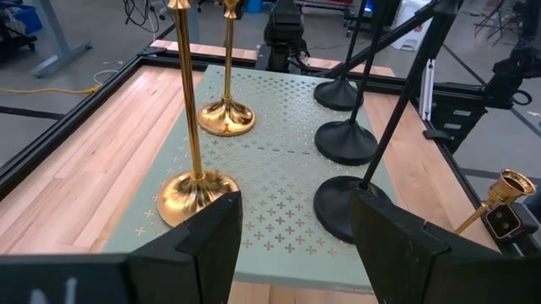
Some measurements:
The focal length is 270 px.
Operator: Given the gripper's current pointing direction, how far ahead of the fingertips is the black holder near (333, 193)?
Robot: about 0.116 meters
Operator: How far do I need to slide sideways to line up with the black holder near (333, 193)?
Robot: right: 0.042 meters
